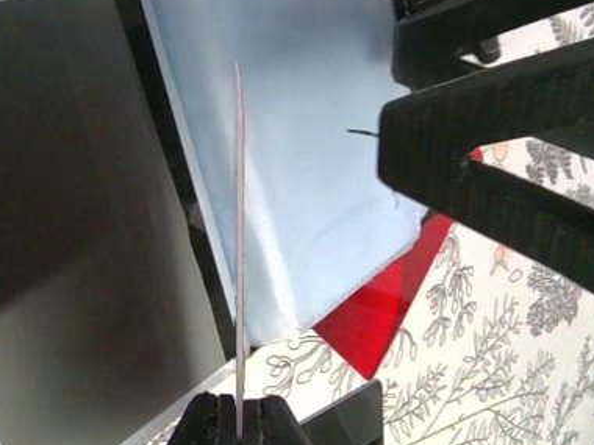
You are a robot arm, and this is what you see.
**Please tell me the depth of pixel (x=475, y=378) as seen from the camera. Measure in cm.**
about 25.2 cm

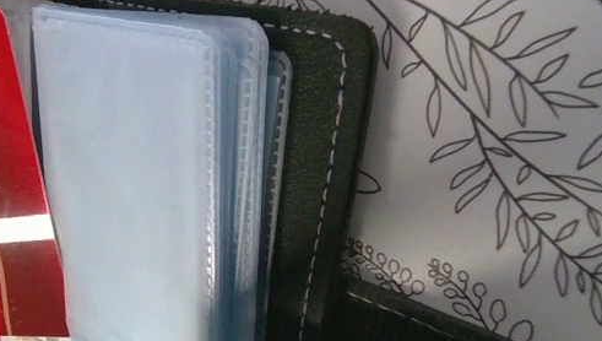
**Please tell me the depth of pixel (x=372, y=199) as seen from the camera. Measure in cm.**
about 8.6 cm

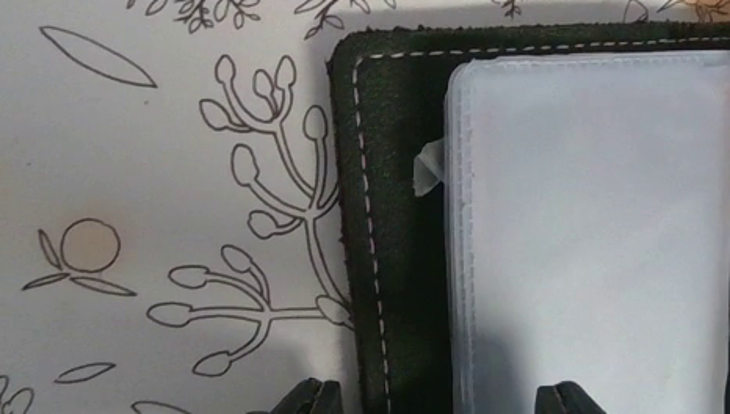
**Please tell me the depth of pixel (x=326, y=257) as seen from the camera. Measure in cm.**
about 9.8 cm

